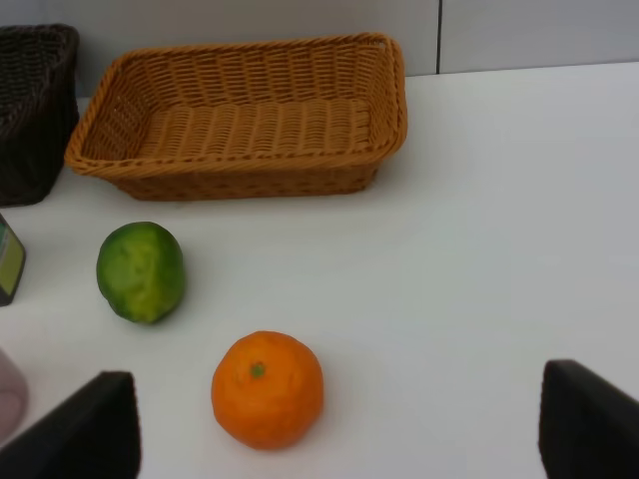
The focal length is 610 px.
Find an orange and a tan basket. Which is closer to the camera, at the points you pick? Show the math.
Orange: pixel (267, 389), depth ≈ 35.9 cm
Tan basket: pixel (298, 117), depth ≈ 64.8 cm
Compare the depths: 35.9 < 64.8
Closer: orange
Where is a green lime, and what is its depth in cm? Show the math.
Pixel: (141, 264)
Edges: (141, 223), (141, 322)
Size in the image = 322 − 223 = 99 px
Actual size ≈ 7.6 cm
Depth = focal length × actual size / size in the image = 610 × 7.6 / 99 = 46.8 cm
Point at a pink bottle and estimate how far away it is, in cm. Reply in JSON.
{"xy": [14, 394], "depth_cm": 41.8}
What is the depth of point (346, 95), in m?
0.66
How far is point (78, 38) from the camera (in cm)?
63.1
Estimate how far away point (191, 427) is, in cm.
41.2
